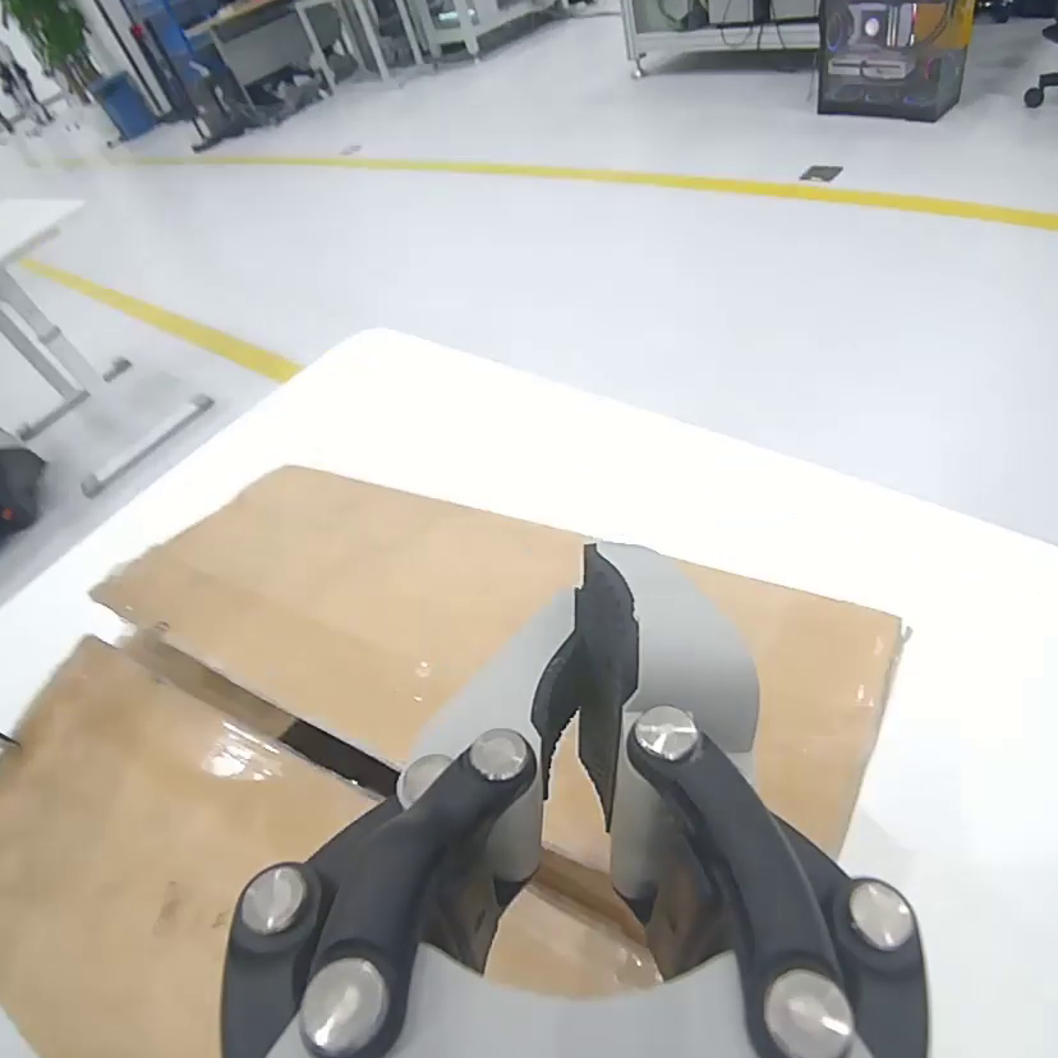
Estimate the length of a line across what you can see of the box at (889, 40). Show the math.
True size ≈ 50.7 cm
Opposite edges: (822, 37), (968, 45)
Size in pixels = √((968 − 822)² + (45 − 37)²) = 146 px
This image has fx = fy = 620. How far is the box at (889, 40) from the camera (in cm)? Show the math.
Depth = focal length × true size / size in pixels = 620 × 50.7 / 146 = 215.3 cm
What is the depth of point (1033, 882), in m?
0.28
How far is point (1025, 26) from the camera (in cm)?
246.2
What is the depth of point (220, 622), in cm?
25.7
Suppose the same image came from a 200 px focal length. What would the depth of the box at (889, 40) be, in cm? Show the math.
Depth = focal length × true size / size in pixels = 200 × 50.7 / 146 = 69.5 cm
